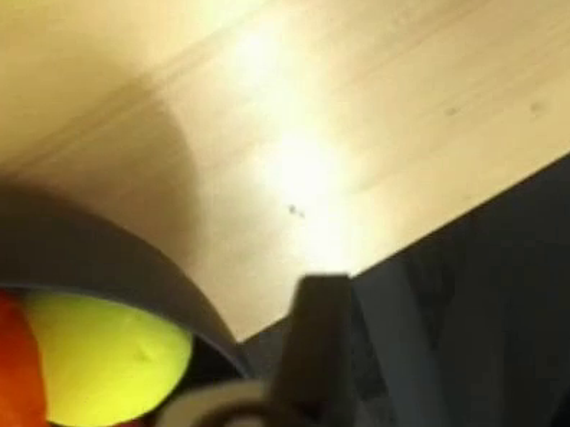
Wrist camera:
(1) Find the distance between pixel (29,394) and the camera.
Solution: 0.299 metres or so.
(2) what is distance of pixel (567,271) to the camera
Solution: Roughly 1.284 metres from the viewpoint.
(3) How much distance separates the camera from pixel (184,196)?
Solution: The depth is 0.368 metres.
(4) How far into the scene is pixel (290,35), counting from the camera?
Solution: Pixel (290,35) sits about 0.330 metres away.
(5) For this image, is the camera closer to pixel (530,411) or not, when compared with pixel (290,51)?
Solution: nope
